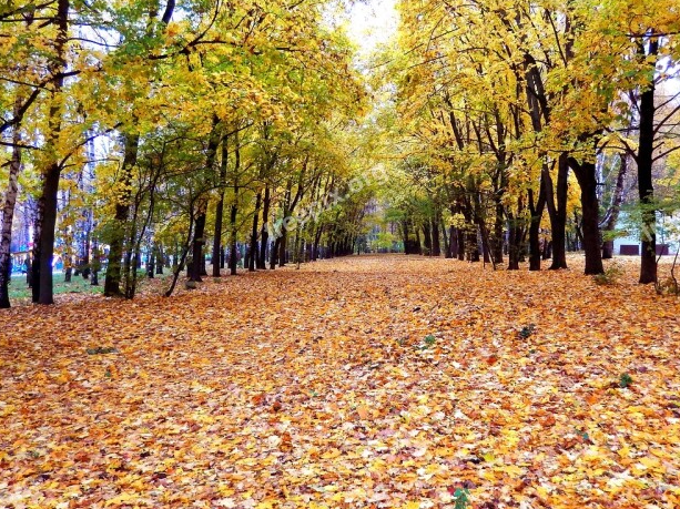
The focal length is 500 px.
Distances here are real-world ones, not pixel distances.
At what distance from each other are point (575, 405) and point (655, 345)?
2413 millimetres

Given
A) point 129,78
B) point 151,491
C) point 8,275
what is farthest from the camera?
point 8,275

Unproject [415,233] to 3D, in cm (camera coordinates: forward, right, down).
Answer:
(5890, 897, -254)

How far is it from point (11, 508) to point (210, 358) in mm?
4327

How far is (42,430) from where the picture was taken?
590 centimetres

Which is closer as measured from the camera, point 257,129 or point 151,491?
point 151,491

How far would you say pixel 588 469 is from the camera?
4.18 meters

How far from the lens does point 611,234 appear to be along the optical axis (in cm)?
1107

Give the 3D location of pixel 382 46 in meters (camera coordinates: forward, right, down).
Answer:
(18.39, 1.59, -7.81)

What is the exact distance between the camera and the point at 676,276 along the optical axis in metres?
14.3

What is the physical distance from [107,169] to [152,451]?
1465 cm

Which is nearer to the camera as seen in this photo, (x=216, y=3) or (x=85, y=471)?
(x=85, y=471)

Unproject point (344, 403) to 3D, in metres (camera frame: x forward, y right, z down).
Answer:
(6.24, 0.06, 1.83)

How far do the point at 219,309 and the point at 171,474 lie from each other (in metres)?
8.35

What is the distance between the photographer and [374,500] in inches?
159

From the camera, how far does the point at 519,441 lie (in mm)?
4785

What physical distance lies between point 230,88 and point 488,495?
346 inches

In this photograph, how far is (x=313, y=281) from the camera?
65.0 feet

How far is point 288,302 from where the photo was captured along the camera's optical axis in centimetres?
1390

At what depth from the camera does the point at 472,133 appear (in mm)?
27581

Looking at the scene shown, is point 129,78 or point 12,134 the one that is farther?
point 12,134

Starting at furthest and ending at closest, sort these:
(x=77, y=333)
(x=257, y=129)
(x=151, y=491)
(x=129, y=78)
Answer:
(x=257, y=129), (x=77, y=333), (x=129, y=78), (x=151, y=491)

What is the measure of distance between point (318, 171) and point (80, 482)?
2835 cm
